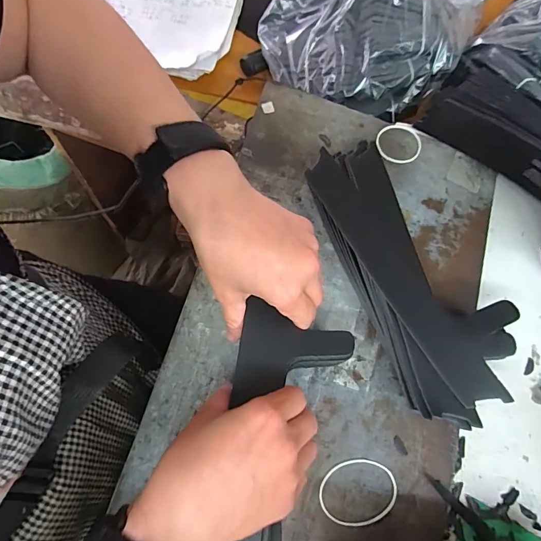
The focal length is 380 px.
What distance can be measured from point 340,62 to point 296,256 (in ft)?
0.875

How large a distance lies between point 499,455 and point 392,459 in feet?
0.299

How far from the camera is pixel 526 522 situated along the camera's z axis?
0.299m

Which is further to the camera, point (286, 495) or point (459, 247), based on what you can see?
point (459, 247)

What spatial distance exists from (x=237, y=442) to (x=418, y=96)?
41.7 cm

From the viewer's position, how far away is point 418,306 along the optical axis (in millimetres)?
307

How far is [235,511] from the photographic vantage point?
0.202m

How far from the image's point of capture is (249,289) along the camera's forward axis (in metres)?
0.252

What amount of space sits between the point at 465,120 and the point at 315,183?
0.578 ft

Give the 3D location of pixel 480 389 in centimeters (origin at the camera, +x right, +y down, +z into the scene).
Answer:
(15.7, 8.9, 28.7)

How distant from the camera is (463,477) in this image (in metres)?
0.307

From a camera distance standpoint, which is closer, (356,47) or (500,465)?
(500,465)

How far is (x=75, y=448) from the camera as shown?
25.6 centimetres

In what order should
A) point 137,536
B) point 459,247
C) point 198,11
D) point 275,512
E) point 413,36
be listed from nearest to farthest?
point 137,536, point 275,512, point 459,247, point 413,36, point 198,11

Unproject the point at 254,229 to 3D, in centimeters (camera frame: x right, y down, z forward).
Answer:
(-1.0, -2.6, 24.5)

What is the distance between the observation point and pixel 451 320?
306 millimetres

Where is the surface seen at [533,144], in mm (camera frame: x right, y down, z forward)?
(234, -112, 351)

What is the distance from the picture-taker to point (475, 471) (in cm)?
31.0

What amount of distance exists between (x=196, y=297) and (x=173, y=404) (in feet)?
0.300

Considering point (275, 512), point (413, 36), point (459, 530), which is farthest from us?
point (413, 36)

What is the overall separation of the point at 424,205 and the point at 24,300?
34.3 cm

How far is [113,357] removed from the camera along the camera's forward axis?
25.7 centimetres

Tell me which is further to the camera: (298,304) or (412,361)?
(412,361)
